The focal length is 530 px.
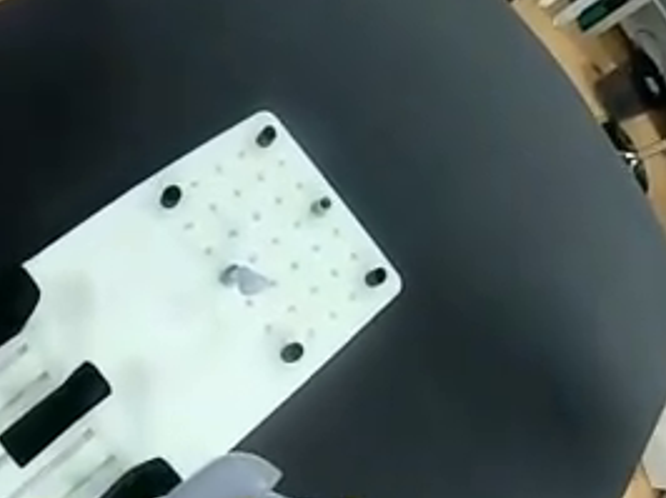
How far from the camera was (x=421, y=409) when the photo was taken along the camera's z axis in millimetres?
358

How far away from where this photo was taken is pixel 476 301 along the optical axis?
0.406m

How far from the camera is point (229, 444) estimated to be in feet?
0.944

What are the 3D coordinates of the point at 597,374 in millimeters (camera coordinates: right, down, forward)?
(255, 113, 453)

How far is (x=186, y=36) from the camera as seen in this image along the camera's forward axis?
1.183 ft

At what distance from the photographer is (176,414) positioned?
0.280 meters

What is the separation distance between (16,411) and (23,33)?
256mm

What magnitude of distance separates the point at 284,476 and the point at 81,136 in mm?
251

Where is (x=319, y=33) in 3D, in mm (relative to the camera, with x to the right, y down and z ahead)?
(-10, -180, 415)

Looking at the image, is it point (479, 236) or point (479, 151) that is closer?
point (479, 236)

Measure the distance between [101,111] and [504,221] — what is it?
332 millimetres

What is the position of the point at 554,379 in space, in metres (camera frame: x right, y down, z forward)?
(0.195, 0.109, 0.425)

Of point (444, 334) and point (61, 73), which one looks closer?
point (61, 73)

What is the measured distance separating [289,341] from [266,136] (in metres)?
0.136

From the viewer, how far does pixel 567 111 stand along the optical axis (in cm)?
54.9

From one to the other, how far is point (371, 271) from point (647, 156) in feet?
7.125

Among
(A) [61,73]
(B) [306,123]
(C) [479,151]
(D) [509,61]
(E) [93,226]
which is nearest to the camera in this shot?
(E) [93,226]

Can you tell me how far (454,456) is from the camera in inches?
14.16

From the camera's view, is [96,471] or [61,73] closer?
[96,471]

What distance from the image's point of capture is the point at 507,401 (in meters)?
0.395

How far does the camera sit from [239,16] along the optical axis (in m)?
0.386

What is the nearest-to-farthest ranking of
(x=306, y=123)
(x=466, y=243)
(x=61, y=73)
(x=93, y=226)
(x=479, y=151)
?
(x=93, y=226) < (x=61, y=73) < (x=306, y=123) < (x=466, y=243) < (x=479, y=151)

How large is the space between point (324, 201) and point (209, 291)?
98 mm
